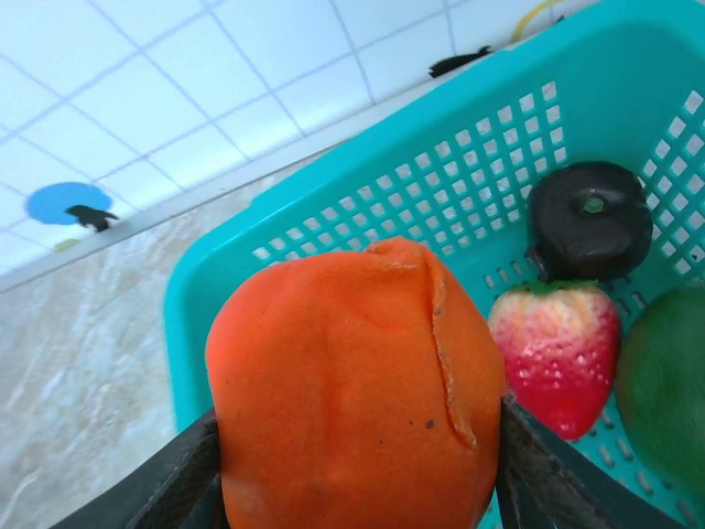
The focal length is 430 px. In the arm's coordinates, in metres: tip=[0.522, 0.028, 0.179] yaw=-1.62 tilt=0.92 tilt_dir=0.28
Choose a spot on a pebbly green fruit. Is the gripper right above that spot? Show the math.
Pebbly green fruit: pixel (659, 382)
Going straight down, the gripper lands at: (365, 422)
Error right in the image ~ 0.074 m
Error up in the image ~ 0.017 m
Image right, in the arm's axes = (cos(yaw), sin(yaw)) = (cos(-1.62), sin(-1.62)) = (-0.049, -0.999)
Image up, in the arm's axes = (-sin(yaw), cos(yaw)) = (0.999, -0.049)
Move = error right * image right + error up * image up = 0.074 * (-0.049, -0.999) + 0.017 * (0.999, -0.049) = (0.013, -0.075) m
Target = tip + move = (0.522, 0.028) + (0.013, -0.075) = (0.535, -0.047) m
Length of the move = sqrt(0.013**2 + (-0.075)**2) = 0.076 m
Lined up (within 0.02 m)? 0.076 >= 0.02, so no
